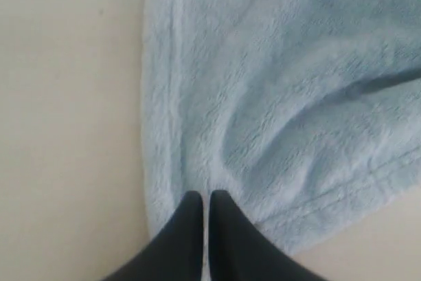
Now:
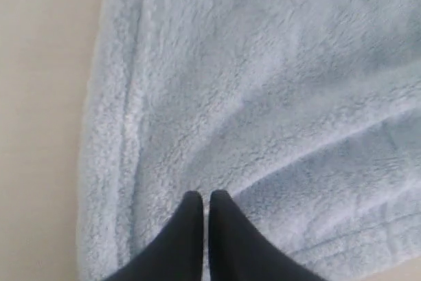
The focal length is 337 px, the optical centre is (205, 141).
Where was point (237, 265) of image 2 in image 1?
on the gripper
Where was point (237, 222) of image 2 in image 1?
on the gripper
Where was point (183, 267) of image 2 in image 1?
on the gripper
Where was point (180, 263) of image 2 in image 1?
on the gripper
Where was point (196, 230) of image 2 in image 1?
on the gripper
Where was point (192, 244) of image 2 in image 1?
on the gripper
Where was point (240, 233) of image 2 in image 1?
on the gripper
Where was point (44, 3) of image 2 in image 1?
out of view
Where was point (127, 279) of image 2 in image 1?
on the gripper
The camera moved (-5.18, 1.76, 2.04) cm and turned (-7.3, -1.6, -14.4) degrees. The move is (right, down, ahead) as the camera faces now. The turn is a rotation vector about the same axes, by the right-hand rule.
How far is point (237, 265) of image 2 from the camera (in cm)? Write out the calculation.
In image 1: it moves with the camera, so can't triangulate
Depth by eye ≈ 7.0 cm
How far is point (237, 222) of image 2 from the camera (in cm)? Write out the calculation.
In image 1: it moves with the camera, so can't triangulate
Depth by eye ≈ 9.2 cm
